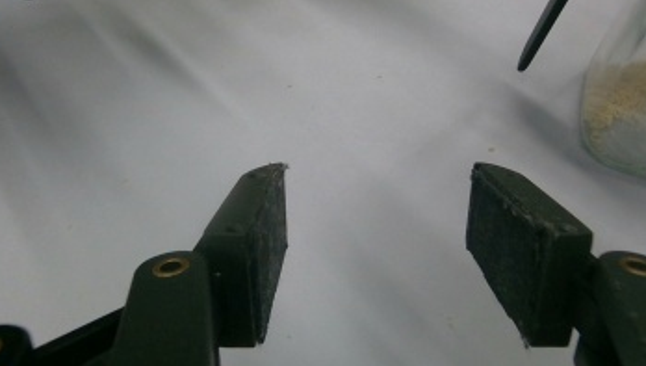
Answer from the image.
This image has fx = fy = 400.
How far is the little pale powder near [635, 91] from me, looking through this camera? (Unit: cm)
18.2 cm
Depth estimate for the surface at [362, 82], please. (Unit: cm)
21.4 cm
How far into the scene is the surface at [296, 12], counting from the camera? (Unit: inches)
9.9 in
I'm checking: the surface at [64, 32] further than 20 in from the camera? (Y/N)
N
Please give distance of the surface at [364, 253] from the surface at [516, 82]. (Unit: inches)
4.7 in
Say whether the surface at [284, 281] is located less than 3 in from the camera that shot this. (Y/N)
N
